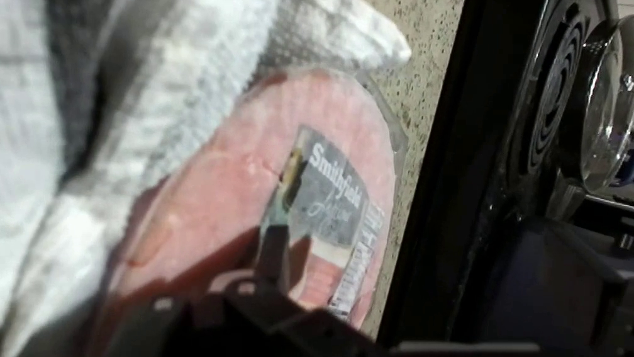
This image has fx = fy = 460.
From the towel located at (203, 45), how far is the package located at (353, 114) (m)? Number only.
0.130
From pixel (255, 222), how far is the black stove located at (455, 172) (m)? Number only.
0.226
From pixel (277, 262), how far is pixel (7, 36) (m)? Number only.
0.085
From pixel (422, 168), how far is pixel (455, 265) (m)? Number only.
0.078
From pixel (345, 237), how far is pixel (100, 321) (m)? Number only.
0.131
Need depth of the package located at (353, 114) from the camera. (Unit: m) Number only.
0.205
